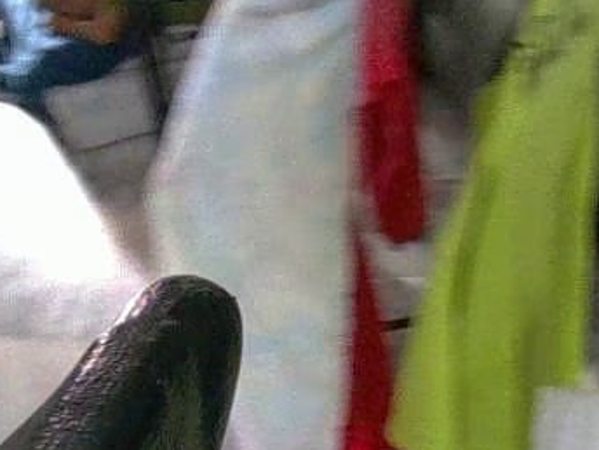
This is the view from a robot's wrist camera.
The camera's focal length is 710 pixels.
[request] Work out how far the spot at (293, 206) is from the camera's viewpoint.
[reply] ~49.1 centimeters
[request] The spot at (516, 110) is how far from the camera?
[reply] ~42.3 centimeters
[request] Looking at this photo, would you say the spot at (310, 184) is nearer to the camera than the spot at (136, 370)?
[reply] no
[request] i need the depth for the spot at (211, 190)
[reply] ~40.0 centimeters
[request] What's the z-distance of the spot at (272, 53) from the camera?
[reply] ~45.2 centimeters
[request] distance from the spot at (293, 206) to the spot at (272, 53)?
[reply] ~10.2 centimeters
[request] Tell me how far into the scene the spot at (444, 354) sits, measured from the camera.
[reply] ~49.3 centimeters
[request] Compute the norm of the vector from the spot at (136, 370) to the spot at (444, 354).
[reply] ~44.4 centimeters
